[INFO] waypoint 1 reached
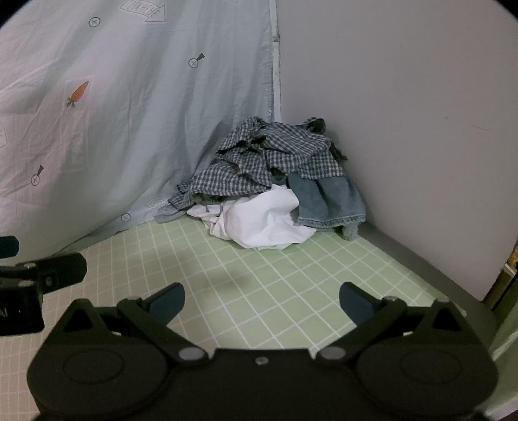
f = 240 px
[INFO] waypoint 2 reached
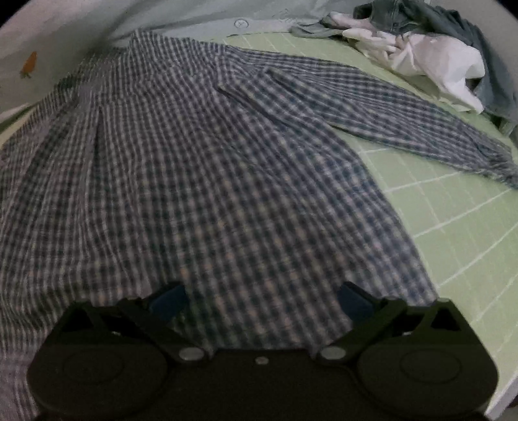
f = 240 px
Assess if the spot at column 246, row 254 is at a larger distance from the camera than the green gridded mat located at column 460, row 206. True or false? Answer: False
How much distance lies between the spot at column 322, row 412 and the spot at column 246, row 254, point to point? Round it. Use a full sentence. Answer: The distance from the spot at column 322, row 412 to the spot at column 246, row 254 is 12 cm.
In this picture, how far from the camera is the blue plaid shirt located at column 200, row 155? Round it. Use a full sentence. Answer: From the viewpoint of this photo, the blue plaid shirt located at column 200, row 155 is 19 cm away.
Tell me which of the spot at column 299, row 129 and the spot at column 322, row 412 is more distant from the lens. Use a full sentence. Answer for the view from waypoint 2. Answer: Checking the spot at column 299, row 129 against the spot at column 322, row 412, the farther from the camera turns out to be the spot at column 299, row 129.
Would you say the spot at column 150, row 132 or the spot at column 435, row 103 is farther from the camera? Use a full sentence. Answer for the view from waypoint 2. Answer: When the spot at column 150, row 132 and the spot at column 435, row 103 are compared by camera distance, the farther is the spot at column 435, row 103.
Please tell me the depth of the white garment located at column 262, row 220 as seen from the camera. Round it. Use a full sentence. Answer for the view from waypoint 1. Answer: Looking through the camera, the white garment located at column 262, row 220 is about 45 cm away.
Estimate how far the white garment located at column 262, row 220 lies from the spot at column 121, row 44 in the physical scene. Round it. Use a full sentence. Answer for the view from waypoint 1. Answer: The white garment located at column 262, row 220 lies at a distance from the spot at column 121, row 44 of about 53 cm.
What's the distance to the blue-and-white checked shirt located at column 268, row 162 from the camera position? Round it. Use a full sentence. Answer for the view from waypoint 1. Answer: In camera coordinates, the blue-and-white checked shirt located at column 268, row 162 has a depth of 47 cm.
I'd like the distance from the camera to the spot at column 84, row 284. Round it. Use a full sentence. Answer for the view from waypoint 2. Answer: The distance between the lens and the spot at column 84, row 284 is 14 cm.
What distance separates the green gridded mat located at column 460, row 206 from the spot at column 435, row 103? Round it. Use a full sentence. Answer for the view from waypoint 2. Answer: As the crow flies, the green gridded mat located at column 460, row 206 to the spot at column 435, row 103 is 22 cm.
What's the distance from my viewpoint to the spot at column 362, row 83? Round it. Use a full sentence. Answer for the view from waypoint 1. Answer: The spot at column 362, row 83 is at a depth of 42 cm.
